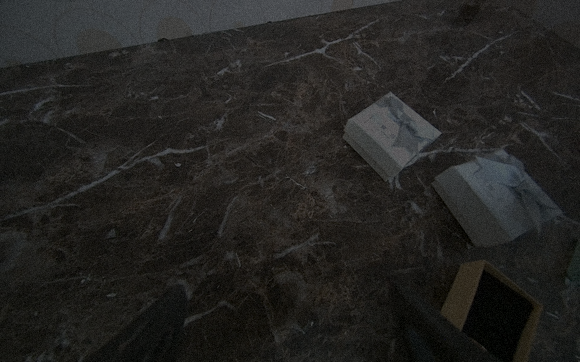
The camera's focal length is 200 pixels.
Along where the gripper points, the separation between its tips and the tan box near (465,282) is six centimetres.
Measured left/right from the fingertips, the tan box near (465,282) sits sixteen centimetres to the right.
